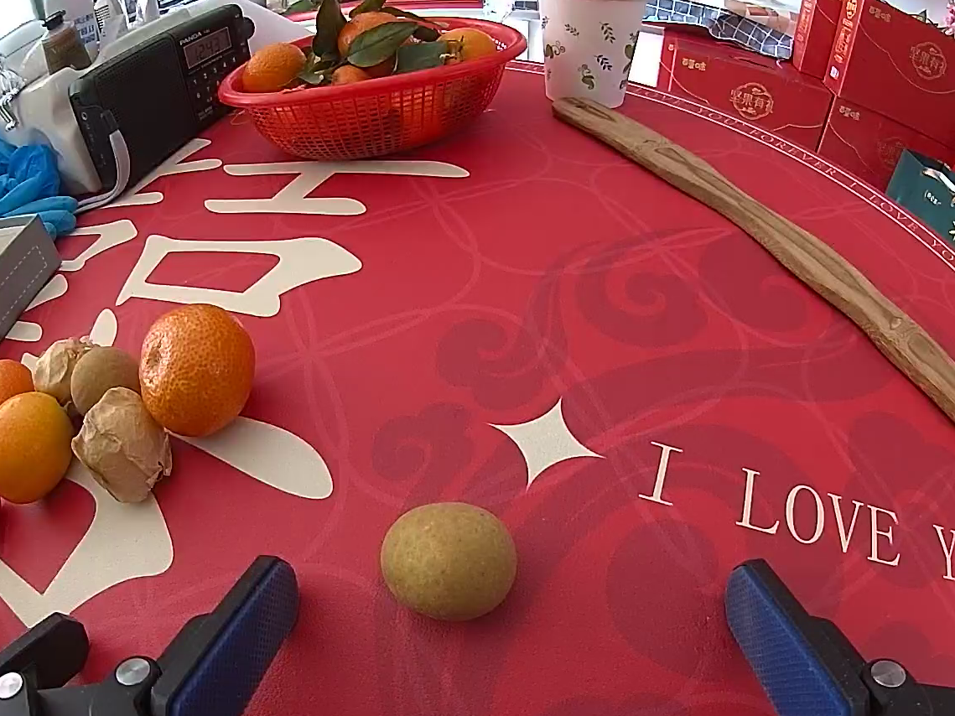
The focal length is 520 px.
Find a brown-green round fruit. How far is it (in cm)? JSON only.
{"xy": [447, 557], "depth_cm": 9.5}
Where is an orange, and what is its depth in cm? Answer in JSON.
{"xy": [195, 372], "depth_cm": 11.6}
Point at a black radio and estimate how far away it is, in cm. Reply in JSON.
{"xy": [153, 92], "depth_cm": 22.4}
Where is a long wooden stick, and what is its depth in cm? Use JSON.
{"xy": [745, 210], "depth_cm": 19.9}
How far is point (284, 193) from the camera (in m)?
0.218
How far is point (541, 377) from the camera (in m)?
0.150
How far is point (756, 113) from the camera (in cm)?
98.3
